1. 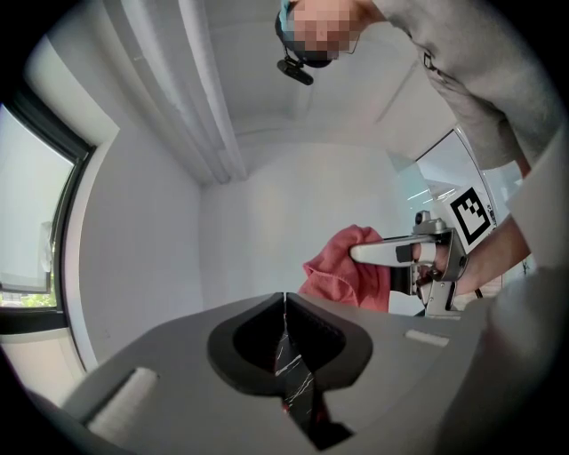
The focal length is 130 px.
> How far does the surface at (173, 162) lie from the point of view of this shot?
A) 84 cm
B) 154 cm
A
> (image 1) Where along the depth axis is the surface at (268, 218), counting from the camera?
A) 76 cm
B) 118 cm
B
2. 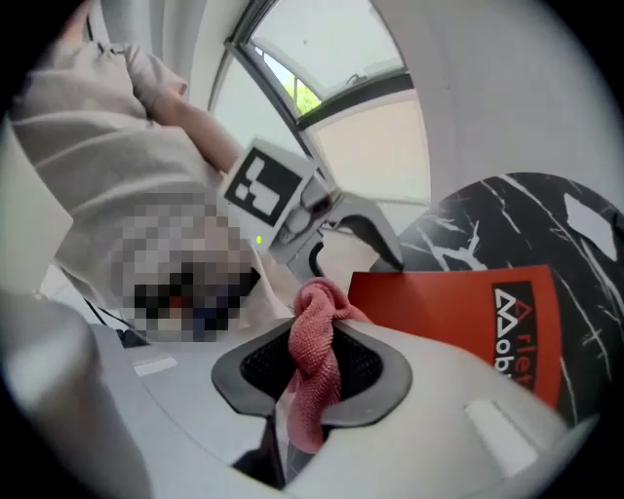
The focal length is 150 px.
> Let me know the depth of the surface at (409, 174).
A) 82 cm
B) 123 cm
A
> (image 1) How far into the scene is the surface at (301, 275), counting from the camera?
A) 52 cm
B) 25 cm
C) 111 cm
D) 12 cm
C
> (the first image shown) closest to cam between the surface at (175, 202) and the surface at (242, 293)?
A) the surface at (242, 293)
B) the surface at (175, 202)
B
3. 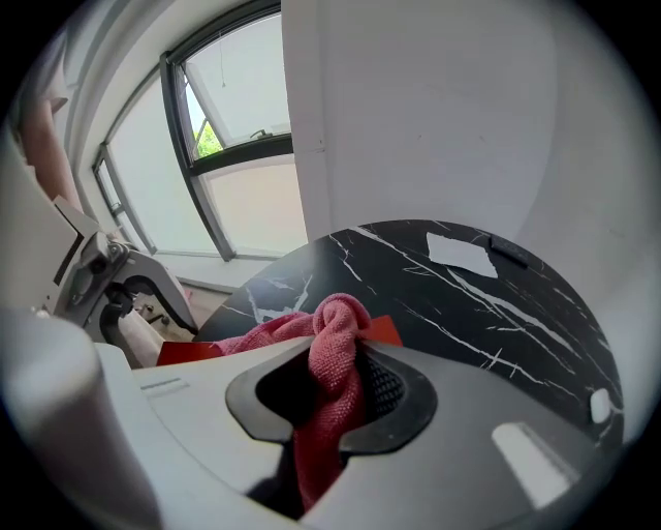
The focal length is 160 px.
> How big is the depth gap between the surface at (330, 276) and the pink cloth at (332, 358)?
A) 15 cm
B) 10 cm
A
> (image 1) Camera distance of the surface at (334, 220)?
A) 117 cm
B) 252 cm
A
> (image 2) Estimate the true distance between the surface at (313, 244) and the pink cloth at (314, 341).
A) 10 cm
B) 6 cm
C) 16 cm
A
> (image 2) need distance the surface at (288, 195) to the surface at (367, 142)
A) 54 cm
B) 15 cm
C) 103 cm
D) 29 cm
C
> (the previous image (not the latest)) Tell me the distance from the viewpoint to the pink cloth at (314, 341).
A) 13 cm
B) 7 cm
B
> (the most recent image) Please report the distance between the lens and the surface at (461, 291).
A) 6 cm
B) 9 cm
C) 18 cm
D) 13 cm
C
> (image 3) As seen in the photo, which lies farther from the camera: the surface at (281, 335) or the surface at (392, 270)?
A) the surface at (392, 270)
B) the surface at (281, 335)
A
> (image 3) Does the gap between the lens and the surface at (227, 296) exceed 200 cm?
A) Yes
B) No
B
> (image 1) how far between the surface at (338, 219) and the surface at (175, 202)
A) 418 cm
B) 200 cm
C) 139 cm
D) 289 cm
C
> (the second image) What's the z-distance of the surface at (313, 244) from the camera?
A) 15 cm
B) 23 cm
A
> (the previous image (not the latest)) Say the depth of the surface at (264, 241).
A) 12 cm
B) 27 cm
A
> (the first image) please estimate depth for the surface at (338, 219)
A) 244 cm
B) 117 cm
B
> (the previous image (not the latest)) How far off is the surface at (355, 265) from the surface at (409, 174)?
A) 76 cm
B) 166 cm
A
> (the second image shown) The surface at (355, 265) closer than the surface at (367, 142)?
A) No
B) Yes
A
